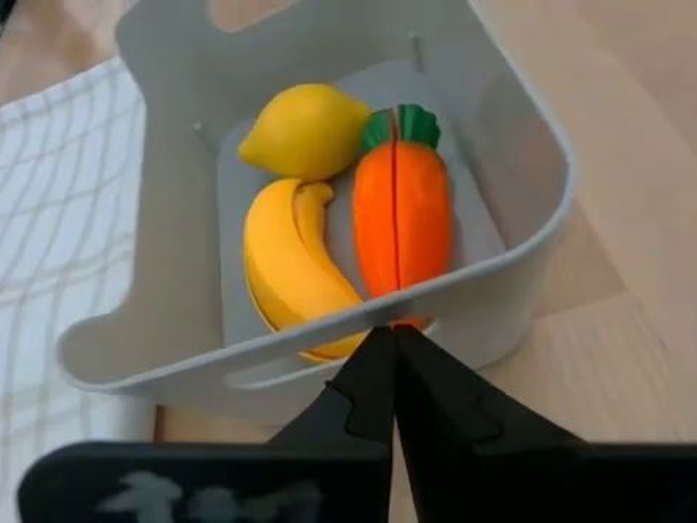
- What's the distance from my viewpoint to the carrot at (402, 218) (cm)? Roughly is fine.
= 16
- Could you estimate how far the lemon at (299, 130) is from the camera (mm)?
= 187
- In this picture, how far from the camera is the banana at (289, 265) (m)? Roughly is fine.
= 0.16
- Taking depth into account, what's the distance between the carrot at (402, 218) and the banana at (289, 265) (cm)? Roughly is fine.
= 4
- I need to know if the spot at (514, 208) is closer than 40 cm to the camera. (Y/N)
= Y
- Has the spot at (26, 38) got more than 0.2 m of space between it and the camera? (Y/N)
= Y
